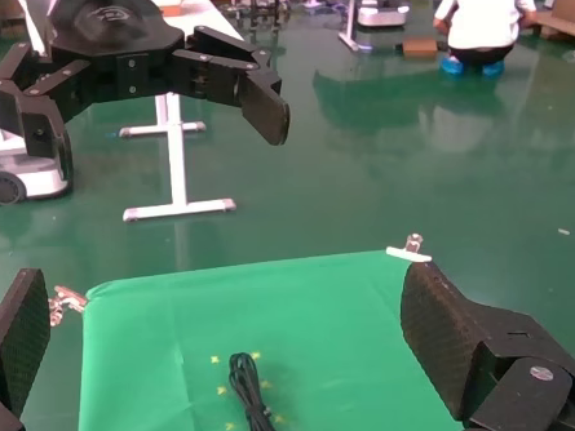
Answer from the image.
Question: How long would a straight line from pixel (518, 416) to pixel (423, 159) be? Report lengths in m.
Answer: 2.23m

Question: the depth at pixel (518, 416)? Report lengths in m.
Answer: 0.09m

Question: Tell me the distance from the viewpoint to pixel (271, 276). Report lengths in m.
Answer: 0.99m

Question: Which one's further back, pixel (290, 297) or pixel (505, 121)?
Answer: Pixel (505, 121)

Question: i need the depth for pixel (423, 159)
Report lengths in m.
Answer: 2.26m

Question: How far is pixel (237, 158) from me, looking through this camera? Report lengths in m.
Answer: 2.23m

